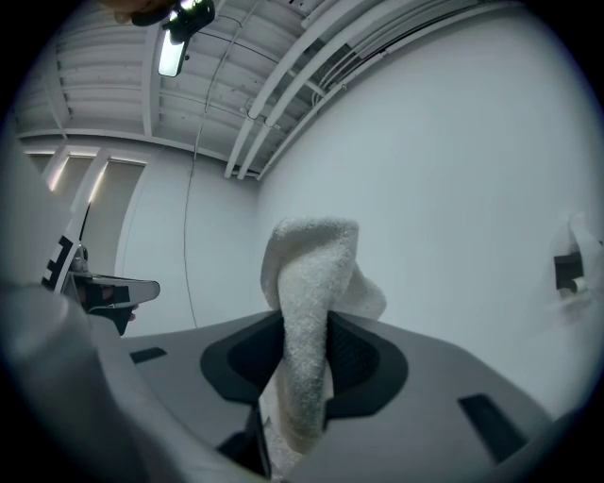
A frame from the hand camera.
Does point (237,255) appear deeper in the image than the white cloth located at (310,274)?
yes
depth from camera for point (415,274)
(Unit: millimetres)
432 millimetres
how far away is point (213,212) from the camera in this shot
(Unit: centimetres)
150.9 centimetres
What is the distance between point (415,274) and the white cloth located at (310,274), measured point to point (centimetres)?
52.0 centimetres
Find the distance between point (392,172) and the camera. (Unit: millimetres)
533 millimetres
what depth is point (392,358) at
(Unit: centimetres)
4.6 centimetres
